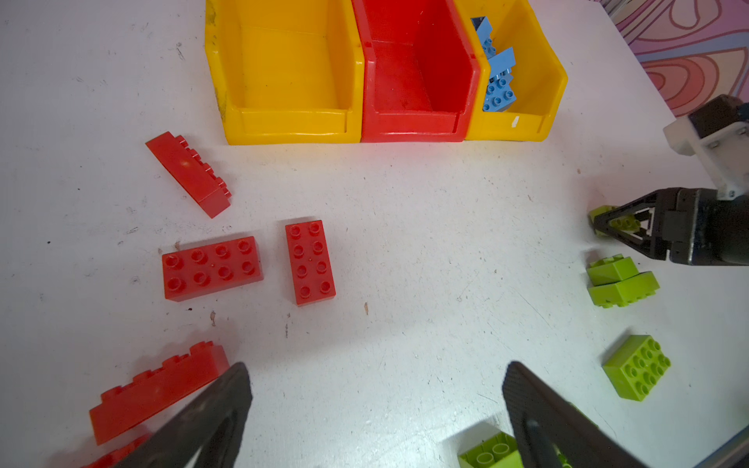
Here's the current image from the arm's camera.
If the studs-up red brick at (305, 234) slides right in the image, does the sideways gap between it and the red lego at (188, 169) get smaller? no
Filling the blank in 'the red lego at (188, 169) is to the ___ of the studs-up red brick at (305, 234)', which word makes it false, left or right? right
